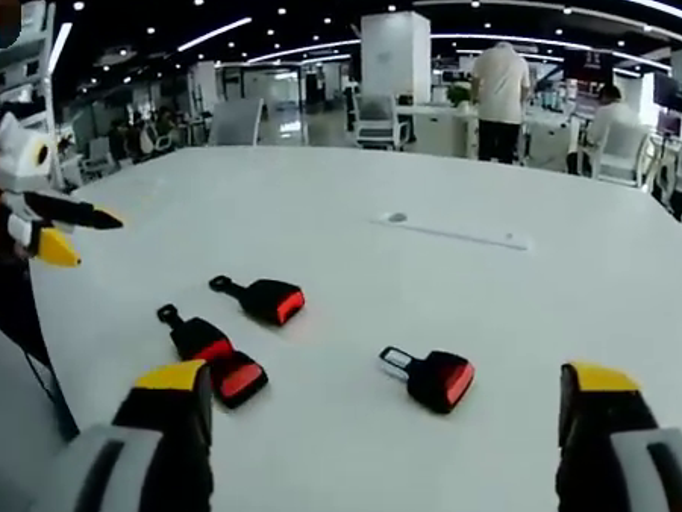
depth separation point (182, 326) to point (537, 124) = 192cm
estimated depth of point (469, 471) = 19cm
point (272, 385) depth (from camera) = 29cm
